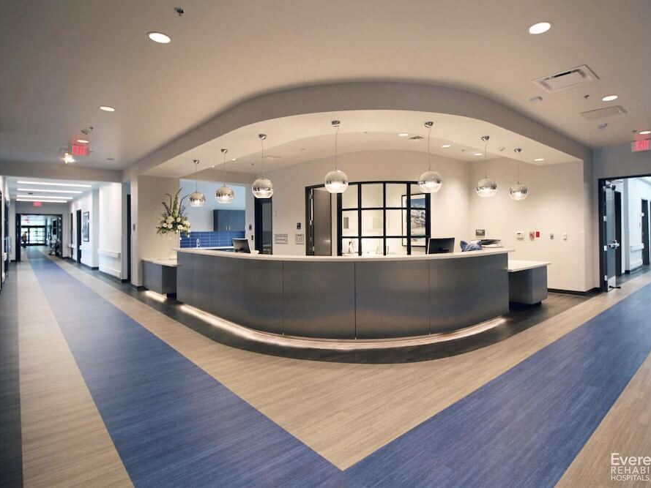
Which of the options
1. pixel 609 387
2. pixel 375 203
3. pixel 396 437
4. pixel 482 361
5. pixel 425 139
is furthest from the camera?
pixel 375 203

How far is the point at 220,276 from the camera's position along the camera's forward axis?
18.3ft

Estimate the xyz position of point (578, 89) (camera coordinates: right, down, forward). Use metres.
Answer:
(3.23, -1.98, 4.53)

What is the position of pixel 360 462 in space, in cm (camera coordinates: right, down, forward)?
(22, 133, 222)

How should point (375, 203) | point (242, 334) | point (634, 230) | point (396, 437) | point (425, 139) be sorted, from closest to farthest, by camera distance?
point (396, 437) < point (242, 334) < point (425, 139) < point (375, 203) < point (634, 230)

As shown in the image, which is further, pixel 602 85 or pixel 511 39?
pixel 602 85

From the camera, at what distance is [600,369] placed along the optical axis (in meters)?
3.56

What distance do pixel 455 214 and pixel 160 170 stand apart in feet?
23.6

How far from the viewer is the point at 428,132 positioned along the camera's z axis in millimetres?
5354

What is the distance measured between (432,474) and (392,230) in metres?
6.62

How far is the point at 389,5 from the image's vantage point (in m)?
2.87

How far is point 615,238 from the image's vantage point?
360 inches

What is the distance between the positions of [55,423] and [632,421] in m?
4.24

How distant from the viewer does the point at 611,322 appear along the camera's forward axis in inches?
209

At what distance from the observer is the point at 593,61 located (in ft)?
12.5

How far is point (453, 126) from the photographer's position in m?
5.04

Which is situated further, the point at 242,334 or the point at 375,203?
the point at 375,203

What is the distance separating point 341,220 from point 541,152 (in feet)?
14.4

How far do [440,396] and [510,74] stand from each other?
3.61m

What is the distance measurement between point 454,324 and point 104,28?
4889 millimetres

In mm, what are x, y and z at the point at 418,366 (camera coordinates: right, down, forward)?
(970, 1270, 3747)

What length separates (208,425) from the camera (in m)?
2.67

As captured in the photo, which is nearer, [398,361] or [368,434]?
[368,434]
